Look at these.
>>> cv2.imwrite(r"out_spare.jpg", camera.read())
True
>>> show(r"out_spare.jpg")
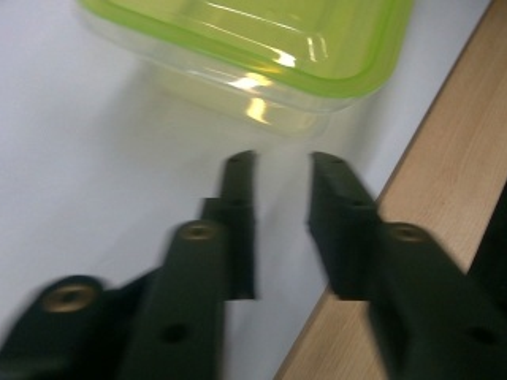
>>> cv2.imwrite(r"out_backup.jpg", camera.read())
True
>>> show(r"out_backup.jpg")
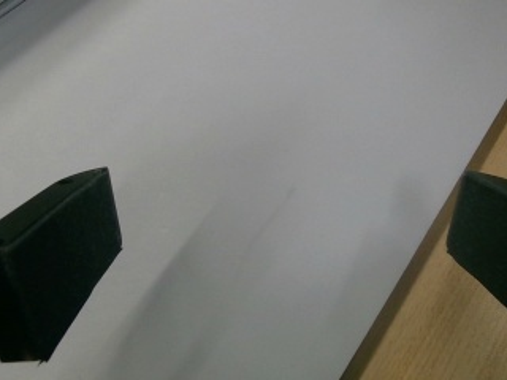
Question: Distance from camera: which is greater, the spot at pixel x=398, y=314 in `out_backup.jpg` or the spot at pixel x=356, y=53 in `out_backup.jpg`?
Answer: The spot at pixel x=356, y=53 in `out_backup.jpg`

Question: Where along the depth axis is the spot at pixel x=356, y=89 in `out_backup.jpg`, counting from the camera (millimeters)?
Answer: About 144 millimetres

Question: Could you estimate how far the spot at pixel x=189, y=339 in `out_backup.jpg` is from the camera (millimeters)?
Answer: About 106 millimetres

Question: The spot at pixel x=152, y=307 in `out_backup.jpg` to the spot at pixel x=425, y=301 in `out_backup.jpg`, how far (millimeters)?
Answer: About 92 millimetres

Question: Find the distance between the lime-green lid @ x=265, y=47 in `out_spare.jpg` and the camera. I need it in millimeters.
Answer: About 177 millimetres

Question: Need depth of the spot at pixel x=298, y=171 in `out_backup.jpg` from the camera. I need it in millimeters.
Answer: About 129 millimetres

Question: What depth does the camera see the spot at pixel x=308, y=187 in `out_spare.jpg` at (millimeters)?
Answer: About 149 millimetres

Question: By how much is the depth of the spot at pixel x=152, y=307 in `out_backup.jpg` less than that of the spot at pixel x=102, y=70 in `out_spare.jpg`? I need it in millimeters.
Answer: 51 millimetres

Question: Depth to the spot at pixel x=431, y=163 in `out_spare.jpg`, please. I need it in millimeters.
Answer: About 179 millimetres

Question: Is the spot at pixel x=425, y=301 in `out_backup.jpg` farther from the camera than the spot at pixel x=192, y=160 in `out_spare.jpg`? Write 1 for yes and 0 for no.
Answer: 0

